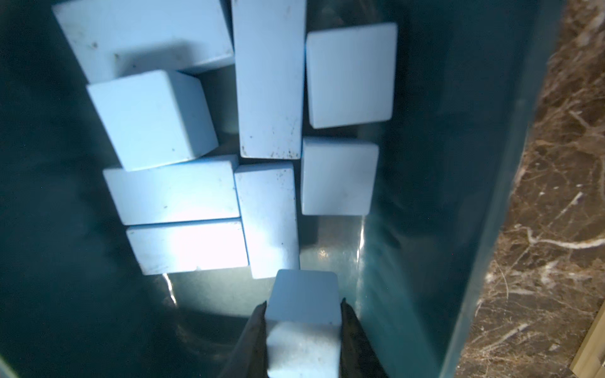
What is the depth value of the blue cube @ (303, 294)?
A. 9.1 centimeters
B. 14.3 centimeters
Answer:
A.
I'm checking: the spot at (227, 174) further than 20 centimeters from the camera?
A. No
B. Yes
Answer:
A.
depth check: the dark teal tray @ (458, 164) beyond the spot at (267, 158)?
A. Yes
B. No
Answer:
B.
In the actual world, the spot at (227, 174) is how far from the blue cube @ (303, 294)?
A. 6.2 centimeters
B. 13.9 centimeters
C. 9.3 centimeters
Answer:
A.
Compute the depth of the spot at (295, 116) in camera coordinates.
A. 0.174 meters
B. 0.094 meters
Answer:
B.
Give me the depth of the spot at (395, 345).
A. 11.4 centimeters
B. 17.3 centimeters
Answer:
A.
